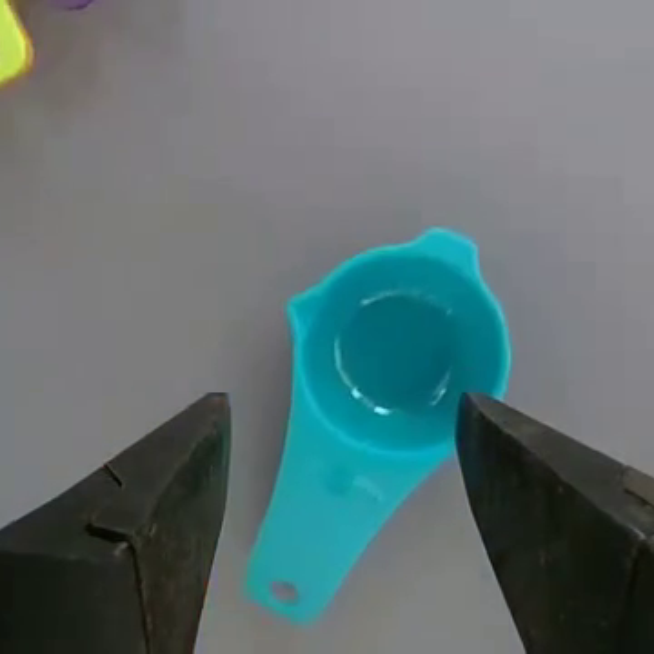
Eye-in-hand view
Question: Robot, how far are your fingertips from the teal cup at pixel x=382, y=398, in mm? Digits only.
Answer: 96

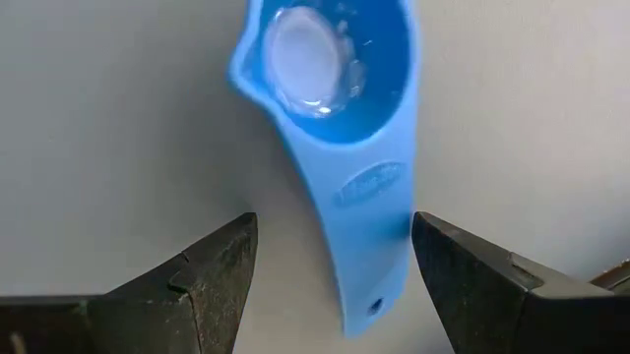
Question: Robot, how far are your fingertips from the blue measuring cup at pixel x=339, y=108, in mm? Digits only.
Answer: 42

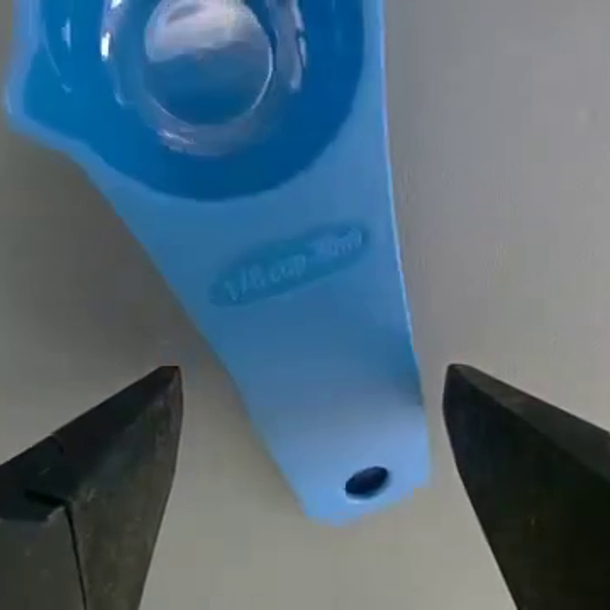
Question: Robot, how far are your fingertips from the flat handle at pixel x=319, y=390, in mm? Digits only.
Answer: 6

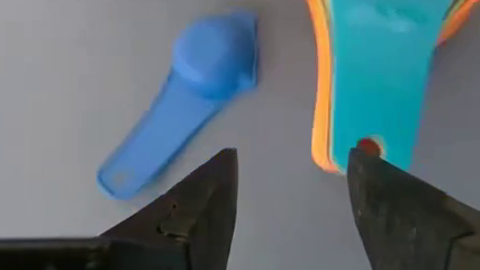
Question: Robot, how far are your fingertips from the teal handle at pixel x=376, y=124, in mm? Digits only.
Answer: 47

